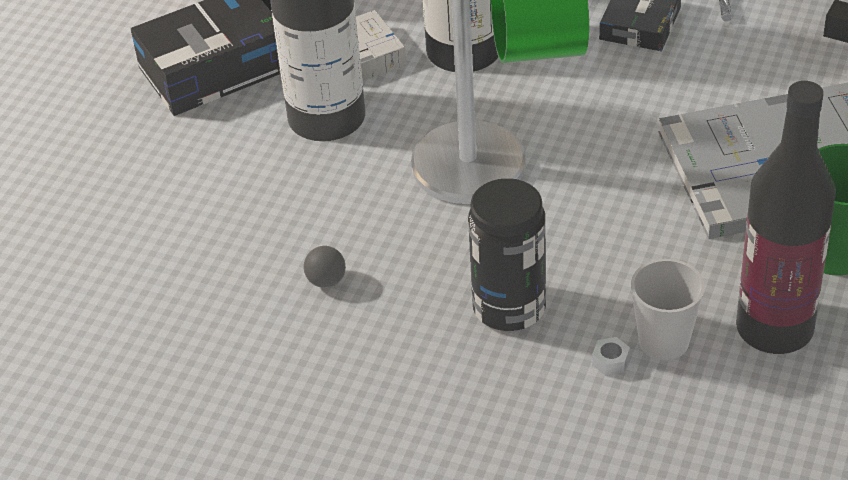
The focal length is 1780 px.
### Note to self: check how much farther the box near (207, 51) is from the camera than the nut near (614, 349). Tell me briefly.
0.27 m behind.

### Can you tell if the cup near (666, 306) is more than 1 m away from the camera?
yes

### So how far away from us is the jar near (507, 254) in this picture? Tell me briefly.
Its depth is about 1.67 m.

